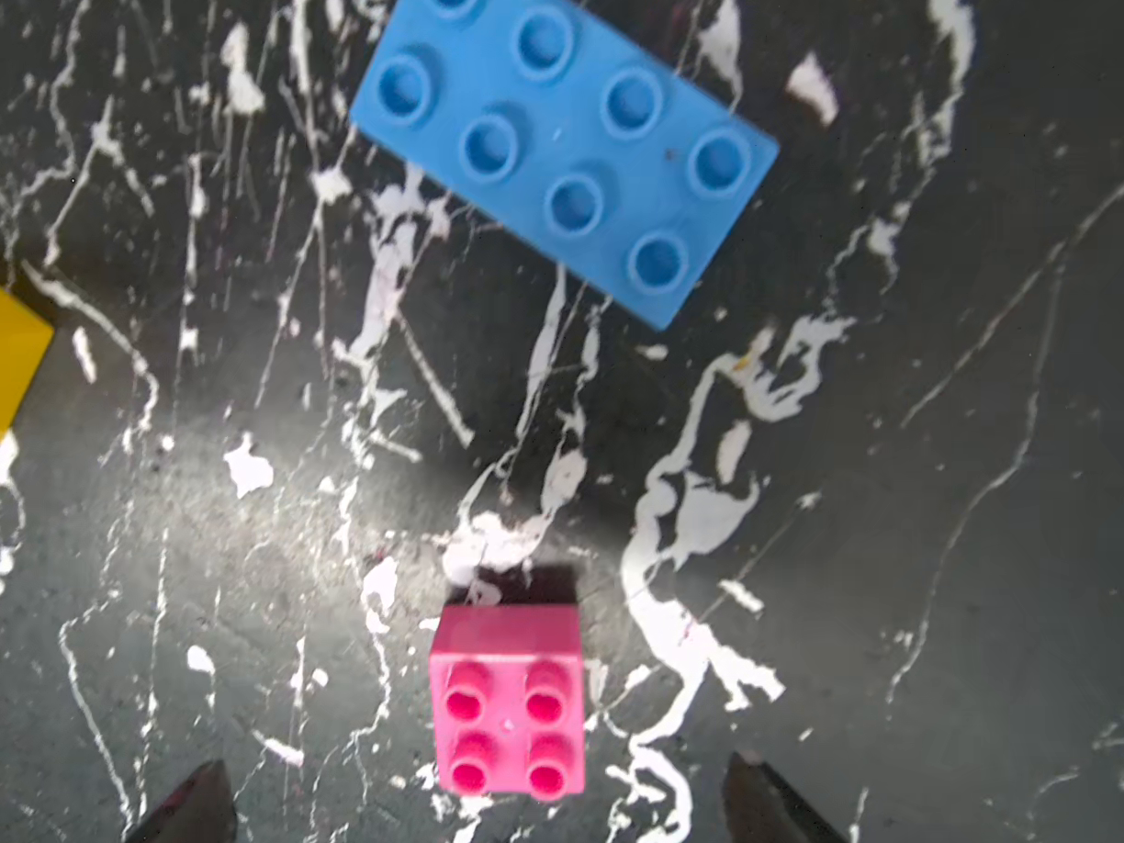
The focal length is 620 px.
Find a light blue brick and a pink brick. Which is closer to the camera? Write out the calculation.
Light blue brick: at (507, 91), depth ≈ 9.9 cm
Pink brick: at (507, 653), depth ≈ 12.5 cm
Depths: 9.9 < 12.5
Closer: light blue brick
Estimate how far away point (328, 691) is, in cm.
15.4
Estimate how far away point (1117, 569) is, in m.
0.126
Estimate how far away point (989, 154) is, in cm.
11.1
